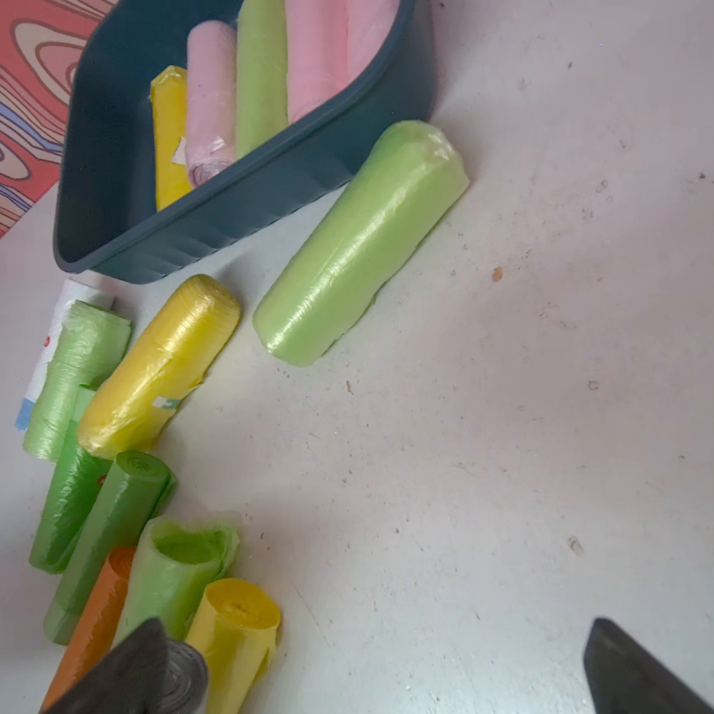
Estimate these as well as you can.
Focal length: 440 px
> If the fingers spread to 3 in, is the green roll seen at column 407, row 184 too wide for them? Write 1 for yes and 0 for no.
0
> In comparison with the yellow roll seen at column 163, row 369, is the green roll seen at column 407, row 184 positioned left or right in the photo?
right
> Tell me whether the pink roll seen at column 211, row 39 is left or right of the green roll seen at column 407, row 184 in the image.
left
